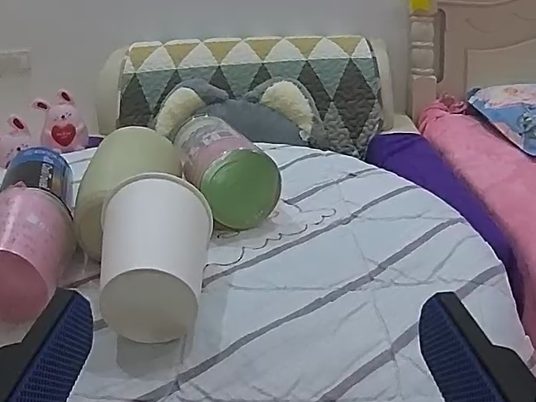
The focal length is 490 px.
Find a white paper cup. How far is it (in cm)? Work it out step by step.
Position in the image: (159, 225)
Edge pixels: (102, 256), (205, 259)
Apparent span = √((205 - 102)² + (259 - 256)²) = 103 px
Physical span ≈ 5.6 cm
Distance = focal length × physical span / apparent span = 490 × 5.6 / 103 = 26.6 cm
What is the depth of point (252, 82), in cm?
117.0
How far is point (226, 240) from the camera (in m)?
0.355
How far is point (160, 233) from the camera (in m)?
0.257
